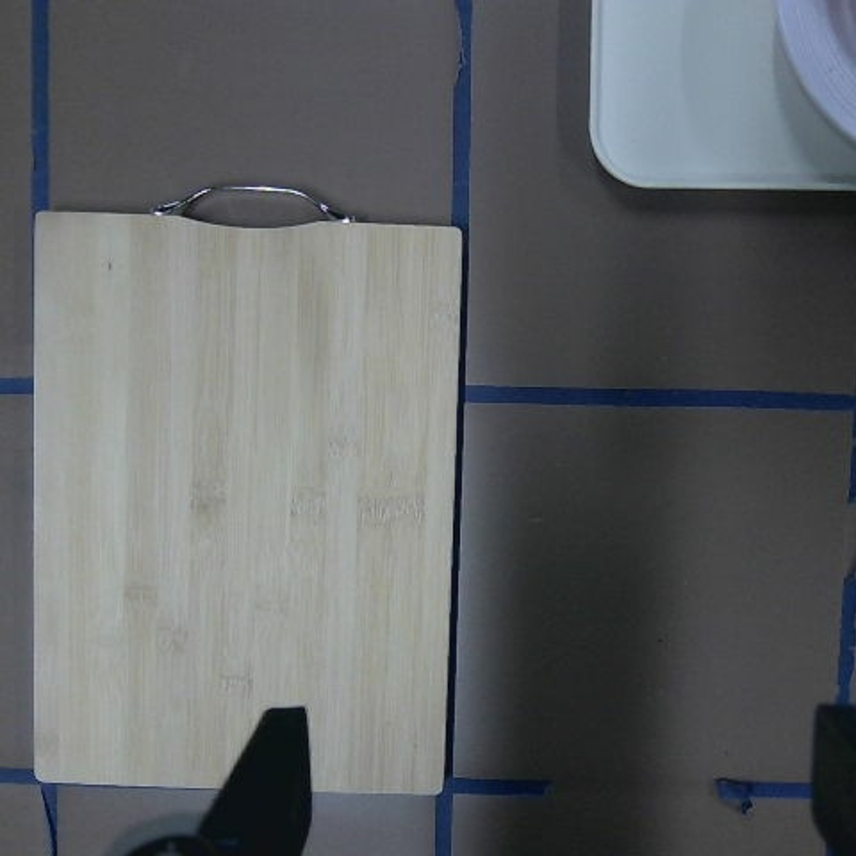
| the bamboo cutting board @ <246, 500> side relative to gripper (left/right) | Left |
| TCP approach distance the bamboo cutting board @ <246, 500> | 30.9 centimeters |
